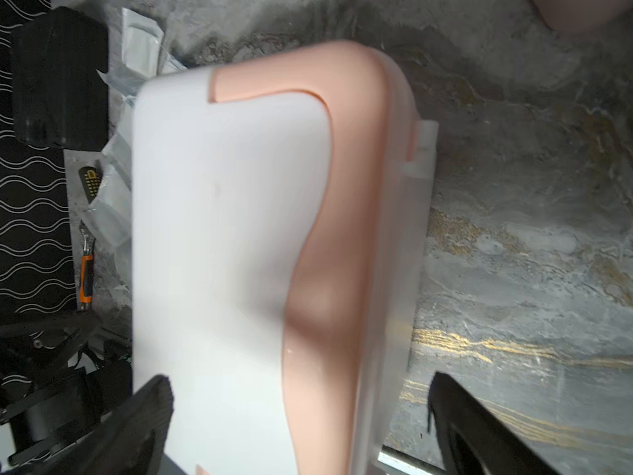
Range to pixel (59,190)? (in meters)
about 0.586 m

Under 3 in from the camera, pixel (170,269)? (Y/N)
N

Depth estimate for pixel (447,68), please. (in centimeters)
about 21.9 cm

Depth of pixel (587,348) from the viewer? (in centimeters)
about 19.5 cm

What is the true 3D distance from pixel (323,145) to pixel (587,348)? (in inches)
about 8.8 in

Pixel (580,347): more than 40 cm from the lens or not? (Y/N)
N

